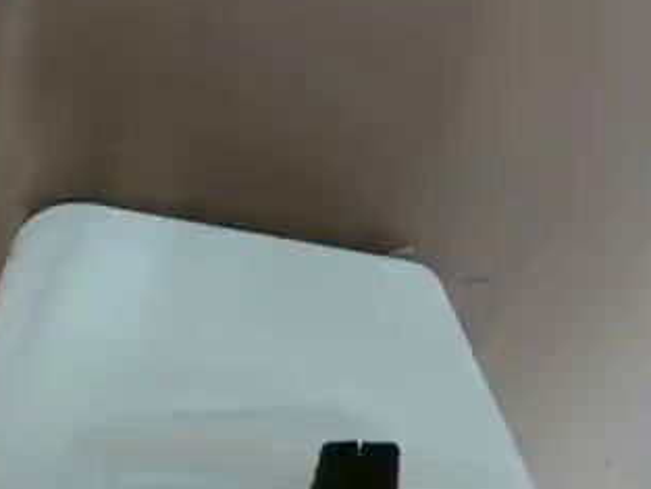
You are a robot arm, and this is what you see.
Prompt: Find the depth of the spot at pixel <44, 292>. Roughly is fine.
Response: Roughly 20 centimeters.

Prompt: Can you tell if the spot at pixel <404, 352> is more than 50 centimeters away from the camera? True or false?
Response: false

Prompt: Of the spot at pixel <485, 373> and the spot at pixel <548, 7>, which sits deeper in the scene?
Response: The spot at pixel <485, 373> sits farther back.

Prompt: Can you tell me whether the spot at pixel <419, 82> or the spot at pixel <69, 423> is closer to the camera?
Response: The spot at pixel <69, 423>, it seems.

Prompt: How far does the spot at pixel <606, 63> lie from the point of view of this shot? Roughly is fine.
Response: Somewhere near 23 centimeters.

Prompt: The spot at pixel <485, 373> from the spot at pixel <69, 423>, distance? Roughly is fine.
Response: Roughly 18 centimeters.

